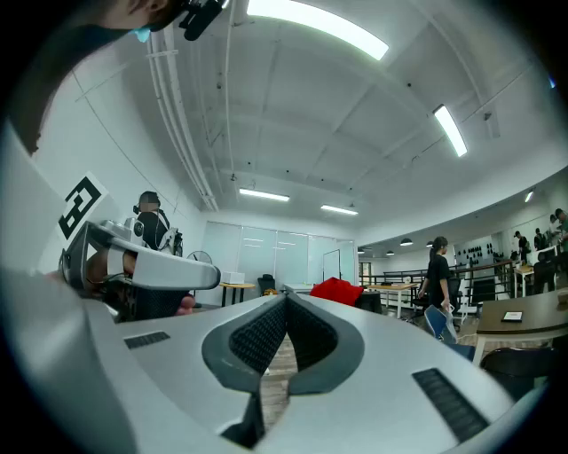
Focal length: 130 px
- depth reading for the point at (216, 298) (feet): 10.8
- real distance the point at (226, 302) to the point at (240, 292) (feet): 2.1
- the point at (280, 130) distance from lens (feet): 8.1
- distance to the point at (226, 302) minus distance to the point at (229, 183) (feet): -2.0
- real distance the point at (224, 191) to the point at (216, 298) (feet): 10.9
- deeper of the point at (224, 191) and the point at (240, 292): point at (224, 191)
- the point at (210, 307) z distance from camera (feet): 10.1
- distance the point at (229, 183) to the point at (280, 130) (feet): 7.5
